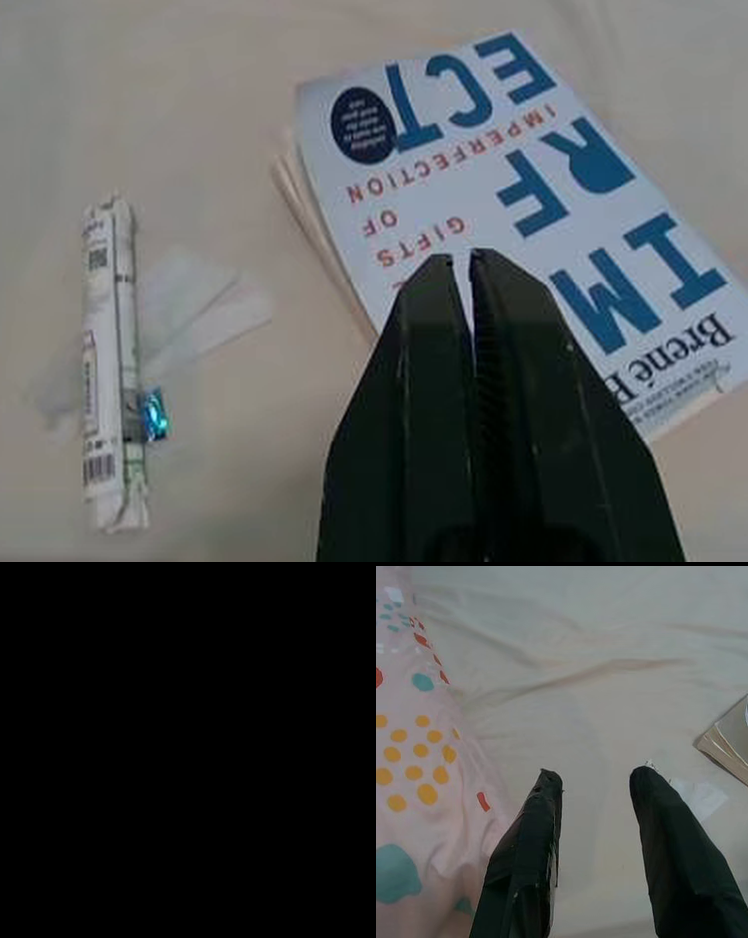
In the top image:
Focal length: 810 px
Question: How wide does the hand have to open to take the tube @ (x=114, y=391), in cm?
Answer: I'd say 2.3 centimetres.

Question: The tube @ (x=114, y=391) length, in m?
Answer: It's about 0.149 metres long.

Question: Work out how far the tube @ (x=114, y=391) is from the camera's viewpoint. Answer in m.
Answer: 0.345 metres or so.

